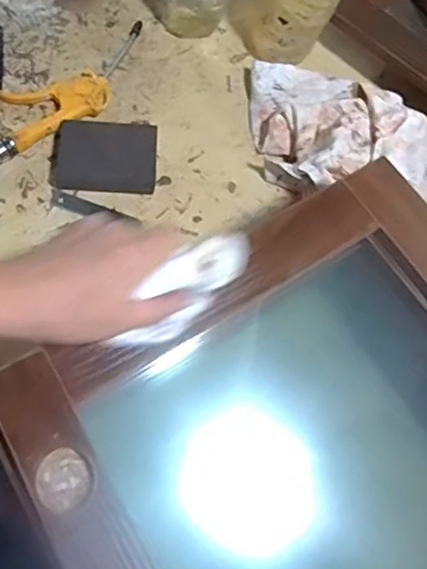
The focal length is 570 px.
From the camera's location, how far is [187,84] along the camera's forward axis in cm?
62.8

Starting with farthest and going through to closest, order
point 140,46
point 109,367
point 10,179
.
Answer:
1. point 140,46
2. point 10,179
3. point 109,367

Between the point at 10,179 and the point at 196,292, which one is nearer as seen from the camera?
the point at 196,292

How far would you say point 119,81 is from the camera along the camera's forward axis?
61.3 centimetres

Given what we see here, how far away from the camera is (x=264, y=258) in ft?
1.400

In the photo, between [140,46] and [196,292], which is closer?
[196,292]

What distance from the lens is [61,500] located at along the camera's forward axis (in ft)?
1.206

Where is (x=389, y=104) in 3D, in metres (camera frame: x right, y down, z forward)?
(0.173, -0.184, 0.586)

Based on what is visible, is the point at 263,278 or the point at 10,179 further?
the point at 10,179

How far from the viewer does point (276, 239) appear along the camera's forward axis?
43.5 cm

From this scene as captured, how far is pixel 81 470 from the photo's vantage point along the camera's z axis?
0.375 m

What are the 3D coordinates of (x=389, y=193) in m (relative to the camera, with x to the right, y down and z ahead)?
(0.131, -0.073, 0.459)

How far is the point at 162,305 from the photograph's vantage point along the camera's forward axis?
15.27 inches

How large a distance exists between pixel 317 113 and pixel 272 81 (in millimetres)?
67

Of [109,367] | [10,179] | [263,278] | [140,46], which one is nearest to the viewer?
[109,367]

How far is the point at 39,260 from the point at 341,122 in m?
0.362

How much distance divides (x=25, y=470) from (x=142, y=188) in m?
0.299

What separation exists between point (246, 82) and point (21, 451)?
458 mm

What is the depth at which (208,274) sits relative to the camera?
0.385 m

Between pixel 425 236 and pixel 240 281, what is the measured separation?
0.480ft

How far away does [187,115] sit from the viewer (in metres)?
0.615

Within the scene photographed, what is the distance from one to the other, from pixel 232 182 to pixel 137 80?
16.1 cm

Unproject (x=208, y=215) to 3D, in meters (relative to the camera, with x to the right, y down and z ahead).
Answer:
(-0.006, -0.072, 0.586)
